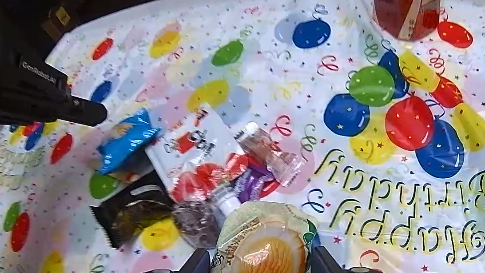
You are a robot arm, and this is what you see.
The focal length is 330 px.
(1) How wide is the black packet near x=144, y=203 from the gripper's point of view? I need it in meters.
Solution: 0.039 meters
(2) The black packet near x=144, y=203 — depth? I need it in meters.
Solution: 0.263 meters
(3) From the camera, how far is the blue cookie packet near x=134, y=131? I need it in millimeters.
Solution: 283 millimeters
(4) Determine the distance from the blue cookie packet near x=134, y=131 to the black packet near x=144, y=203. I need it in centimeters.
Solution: 6.8 centimeters
